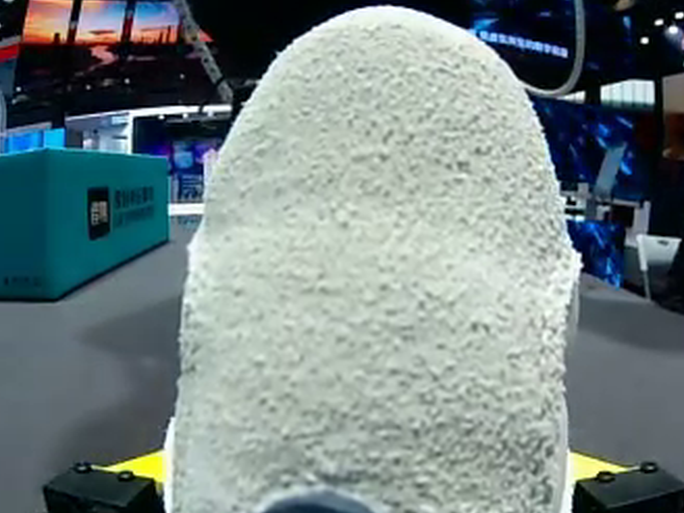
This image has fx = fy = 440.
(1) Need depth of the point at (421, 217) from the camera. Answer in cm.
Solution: 5.9 centimetres
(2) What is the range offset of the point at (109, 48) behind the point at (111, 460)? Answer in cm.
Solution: 450.7 centimetres
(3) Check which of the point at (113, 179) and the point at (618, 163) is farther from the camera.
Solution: The point at (618, 163)
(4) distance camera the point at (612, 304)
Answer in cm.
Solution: 38.5 centimetres
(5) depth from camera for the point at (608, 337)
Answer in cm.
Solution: 29.0 centimetres
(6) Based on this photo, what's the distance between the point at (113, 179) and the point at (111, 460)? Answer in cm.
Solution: 40.8 centimetres
